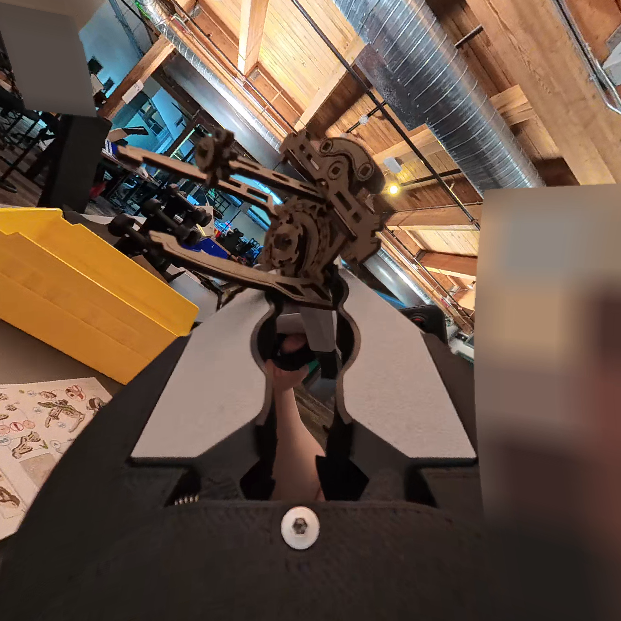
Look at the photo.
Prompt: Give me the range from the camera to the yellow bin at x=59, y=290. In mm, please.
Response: 386 mm.

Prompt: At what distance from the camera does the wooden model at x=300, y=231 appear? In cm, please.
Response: 12.7 cm.

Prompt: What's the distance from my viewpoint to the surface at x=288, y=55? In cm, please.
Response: 452.3 cm.

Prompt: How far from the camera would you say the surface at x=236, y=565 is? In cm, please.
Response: 4.8 cm.

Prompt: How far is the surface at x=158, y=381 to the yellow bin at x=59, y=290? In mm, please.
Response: 401 mm.

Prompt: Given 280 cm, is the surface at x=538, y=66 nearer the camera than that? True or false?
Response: True.

